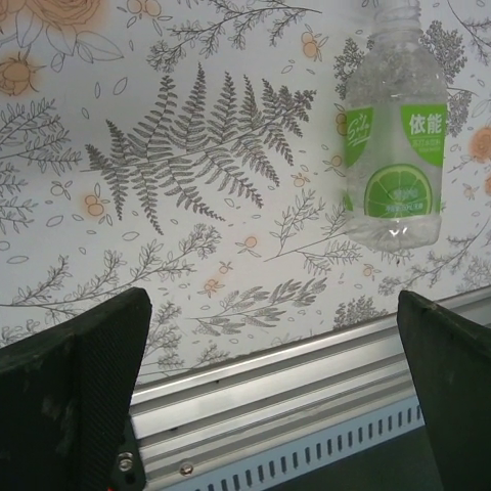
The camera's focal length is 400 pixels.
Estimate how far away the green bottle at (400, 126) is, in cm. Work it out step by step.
Real size ≈ 6.6 cm
Edge pixels: (346, 126), (446, 126)
Size in the image = 446 − 346 = 100 px
Depth = focal length × real size / size in the image = 400 × 6.6 / 100 = 26.4 cm
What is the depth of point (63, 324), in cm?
10.8
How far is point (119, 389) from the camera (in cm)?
12.1
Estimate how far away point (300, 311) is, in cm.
32.1
